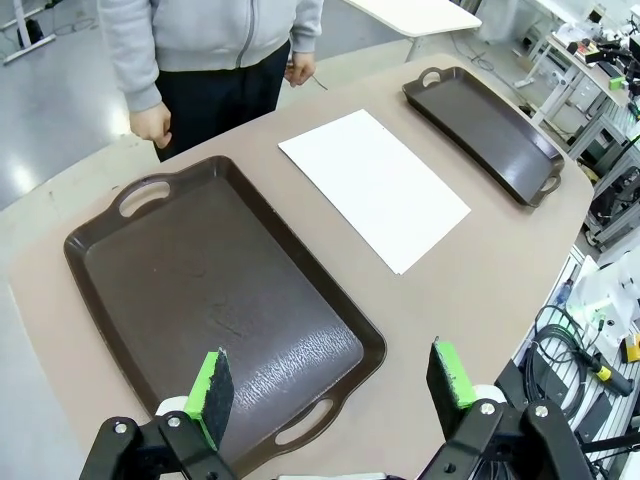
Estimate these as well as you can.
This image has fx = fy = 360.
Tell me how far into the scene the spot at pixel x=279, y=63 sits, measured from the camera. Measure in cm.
approx. 78.9 cm
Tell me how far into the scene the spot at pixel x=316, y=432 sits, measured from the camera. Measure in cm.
approx. 36.3 cm
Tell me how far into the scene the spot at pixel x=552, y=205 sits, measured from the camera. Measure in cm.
approx. 69.3 cm
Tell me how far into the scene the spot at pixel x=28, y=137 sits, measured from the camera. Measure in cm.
approx. 156.0 cm
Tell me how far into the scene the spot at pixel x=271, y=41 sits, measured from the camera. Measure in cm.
approx. 66.3 cm
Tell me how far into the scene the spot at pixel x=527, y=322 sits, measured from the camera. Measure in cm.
approx. 52.9 cm
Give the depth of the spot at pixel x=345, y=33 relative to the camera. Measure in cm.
approx. 259.9 cm
